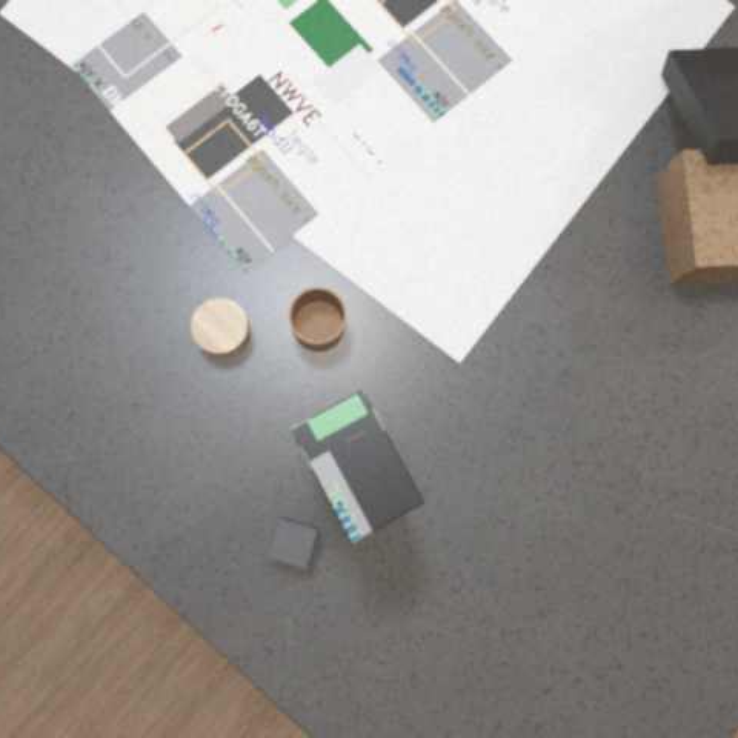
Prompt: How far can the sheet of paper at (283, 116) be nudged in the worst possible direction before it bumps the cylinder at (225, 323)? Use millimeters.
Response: 27

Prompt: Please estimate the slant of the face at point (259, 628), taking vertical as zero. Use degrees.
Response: 90

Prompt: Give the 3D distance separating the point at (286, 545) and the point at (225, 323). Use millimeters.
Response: 154

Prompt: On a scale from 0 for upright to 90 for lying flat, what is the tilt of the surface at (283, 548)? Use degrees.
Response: 90

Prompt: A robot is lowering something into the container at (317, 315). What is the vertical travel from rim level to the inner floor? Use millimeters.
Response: 32

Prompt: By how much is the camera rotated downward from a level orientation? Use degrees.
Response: 81

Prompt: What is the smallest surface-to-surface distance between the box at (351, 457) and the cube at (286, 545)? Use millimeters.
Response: 16

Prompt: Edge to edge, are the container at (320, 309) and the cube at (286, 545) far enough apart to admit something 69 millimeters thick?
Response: Yep.

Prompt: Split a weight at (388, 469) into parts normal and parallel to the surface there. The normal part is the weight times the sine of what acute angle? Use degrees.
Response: 90

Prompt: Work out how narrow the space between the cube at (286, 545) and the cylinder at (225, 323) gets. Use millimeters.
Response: 116

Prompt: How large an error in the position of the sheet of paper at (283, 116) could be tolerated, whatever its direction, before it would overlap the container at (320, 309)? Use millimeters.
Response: 45

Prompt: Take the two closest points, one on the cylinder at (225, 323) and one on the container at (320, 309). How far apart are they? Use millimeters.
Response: 29

